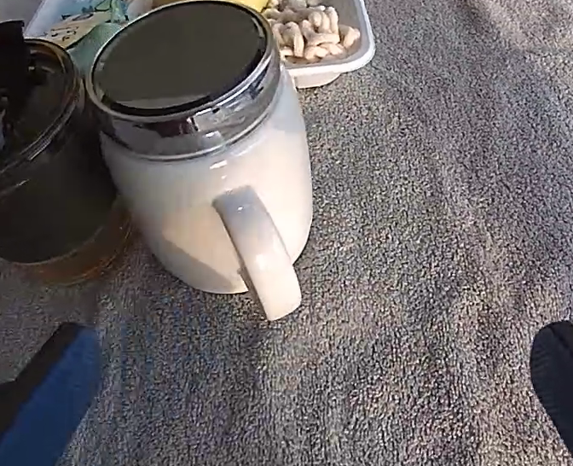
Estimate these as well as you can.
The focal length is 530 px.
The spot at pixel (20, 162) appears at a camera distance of 0.187 m.
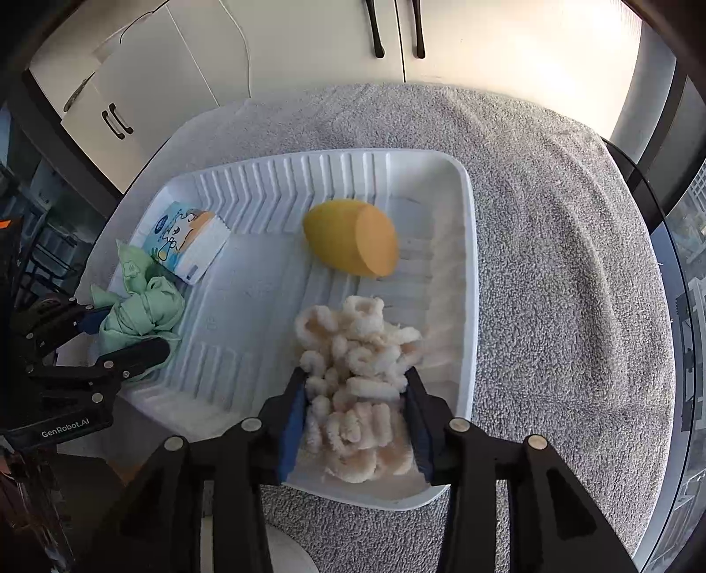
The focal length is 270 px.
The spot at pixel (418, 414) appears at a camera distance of 0.084 m.
